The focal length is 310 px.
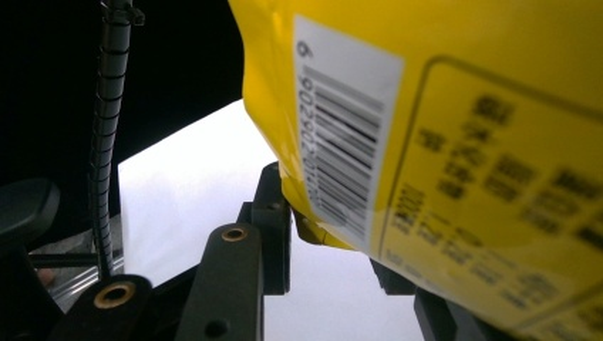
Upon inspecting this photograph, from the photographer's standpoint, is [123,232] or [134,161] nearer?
[123,232]

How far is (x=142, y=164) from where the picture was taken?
0.401 metres

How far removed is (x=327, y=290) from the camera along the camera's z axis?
215 mm

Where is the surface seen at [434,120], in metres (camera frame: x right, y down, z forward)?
(0.017, -0.006, 0.040)

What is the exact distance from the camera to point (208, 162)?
0.359 metres

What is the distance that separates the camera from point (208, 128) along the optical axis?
0.414m

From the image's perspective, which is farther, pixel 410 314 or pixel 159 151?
pixel 159 151

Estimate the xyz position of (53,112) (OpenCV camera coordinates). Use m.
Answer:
(-0.609, -0.141, 0.755)

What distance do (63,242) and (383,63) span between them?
160.0 cm

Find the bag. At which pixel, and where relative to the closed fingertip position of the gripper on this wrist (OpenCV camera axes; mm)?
[454,157], offset (11, -8, -72)

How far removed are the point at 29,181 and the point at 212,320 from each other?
307mm

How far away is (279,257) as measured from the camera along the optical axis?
0.084 meters

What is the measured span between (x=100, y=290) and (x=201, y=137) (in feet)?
1.194

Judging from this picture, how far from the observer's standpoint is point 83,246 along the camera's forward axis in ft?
4.206

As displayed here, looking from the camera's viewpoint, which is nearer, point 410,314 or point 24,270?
point 410,314

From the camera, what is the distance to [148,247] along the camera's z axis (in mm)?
293

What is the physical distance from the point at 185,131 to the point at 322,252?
284 mm

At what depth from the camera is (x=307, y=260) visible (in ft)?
0.775
